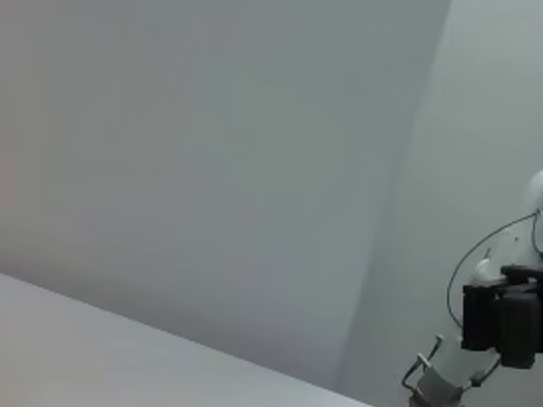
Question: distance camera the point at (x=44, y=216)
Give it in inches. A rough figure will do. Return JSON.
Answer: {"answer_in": 36}

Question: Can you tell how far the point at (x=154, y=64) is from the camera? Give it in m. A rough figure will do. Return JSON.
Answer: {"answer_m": 0.89}

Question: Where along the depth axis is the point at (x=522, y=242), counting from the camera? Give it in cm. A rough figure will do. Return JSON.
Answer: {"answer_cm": 206}

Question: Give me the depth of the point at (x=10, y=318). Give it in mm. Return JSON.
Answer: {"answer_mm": 783}

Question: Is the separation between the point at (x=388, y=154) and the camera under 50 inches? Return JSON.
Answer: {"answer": true}

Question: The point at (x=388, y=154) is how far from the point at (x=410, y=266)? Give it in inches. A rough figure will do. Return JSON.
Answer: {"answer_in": 67}

